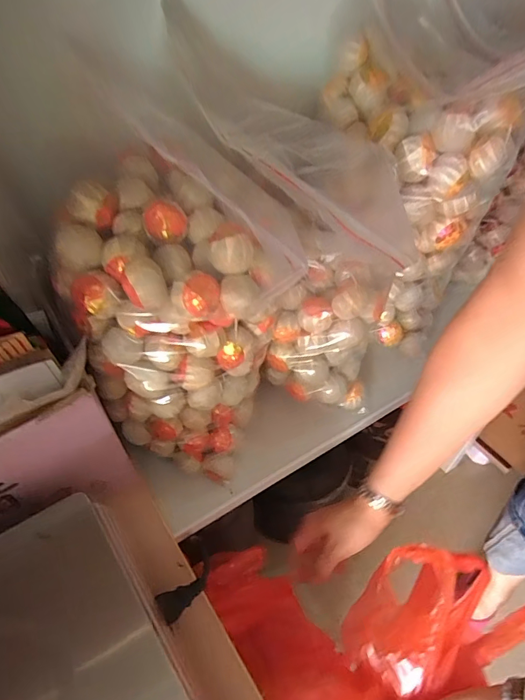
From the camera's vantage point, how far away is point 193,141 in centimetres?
42.2

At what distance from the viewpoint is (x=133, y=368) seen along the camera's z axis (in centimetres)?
36.2

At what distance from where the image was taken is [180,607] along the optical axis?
1.077 ft

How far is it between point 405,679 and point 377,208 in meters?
0.449

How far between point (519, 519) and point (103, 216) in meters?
0.716

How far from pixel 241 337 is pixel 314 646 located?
0.424m

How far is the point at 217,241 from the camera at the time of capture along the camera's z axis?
314 millimetres

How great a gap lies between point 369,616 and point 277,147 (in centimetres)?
42.8

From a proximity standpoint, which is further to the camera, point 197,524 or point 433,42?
point 433,42

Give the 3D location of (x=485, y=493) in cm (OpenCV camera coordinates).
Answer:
(55.8, 37.0, 101.9)

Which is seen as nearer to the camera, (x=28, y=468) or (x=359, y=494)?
(x=28, y=468)

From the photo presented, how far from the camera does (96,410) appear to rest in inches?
13.69

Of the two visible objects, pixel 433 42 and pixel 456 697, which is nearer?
pixel 456 697

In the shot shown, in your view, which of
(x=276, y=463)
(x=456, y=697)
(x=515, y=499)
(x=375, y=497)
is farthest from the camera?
(x=515, y=499)

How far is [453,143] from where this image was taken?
1.368 ft

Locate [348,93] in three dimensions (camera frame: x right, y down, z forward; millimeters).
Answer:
(84, -239, 476)

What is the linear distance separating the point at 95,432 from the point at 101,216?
0.172 metres

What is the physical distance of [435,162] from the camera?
41.3cm

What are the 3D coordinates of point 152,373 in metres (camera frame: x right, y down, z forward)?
(-0.094, 0.025, 0.365)

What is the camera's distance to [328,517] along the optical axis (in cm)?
42.7

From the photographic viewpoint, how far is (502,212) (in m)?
0.586

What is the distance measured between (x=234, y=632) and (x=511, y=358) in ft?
1.384

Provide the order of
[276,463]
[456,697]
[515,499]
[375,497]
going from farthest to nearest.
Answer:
[515,499], [276,463], [375,497], [456,697]
